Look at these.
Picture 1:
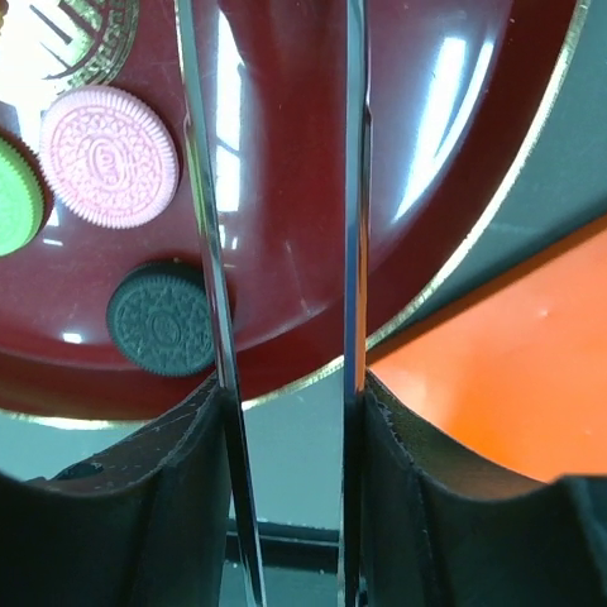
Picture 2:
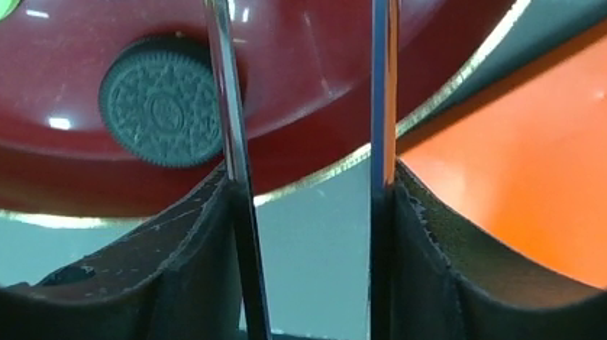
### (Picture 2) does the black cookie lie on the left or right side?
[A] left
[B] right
A

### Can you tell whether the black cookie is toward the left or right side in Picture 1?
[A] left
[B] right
A

